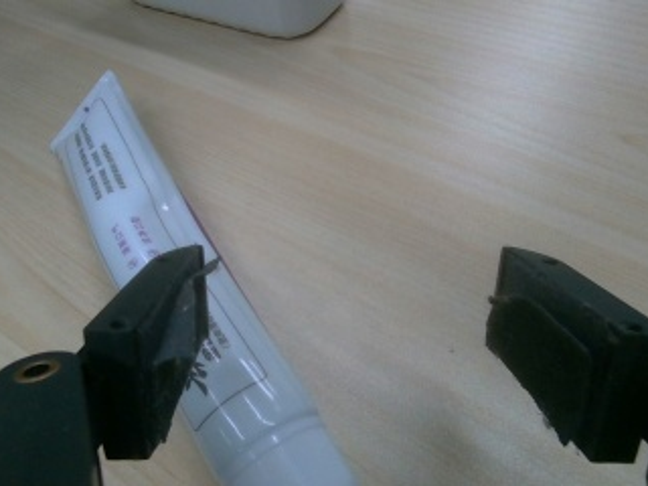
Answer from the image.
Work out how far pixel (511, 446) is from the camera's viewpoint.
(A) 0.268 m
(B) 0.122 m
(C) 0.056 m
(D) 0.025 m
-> B
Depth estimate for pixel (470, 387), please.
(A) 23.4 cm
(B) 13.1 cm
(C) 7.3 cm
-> B
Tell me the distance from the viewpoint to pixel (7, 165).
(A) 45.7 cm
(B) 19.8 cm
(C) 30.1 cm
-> B
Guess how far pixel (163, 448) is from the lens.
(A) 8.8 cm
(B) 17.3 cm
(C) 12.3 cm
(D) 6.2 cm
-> C
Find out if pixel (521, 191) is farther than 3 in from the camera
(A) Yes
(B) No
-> A
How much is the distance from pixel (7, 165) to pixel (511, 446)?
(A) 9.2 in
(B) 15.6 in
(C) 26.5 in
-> A
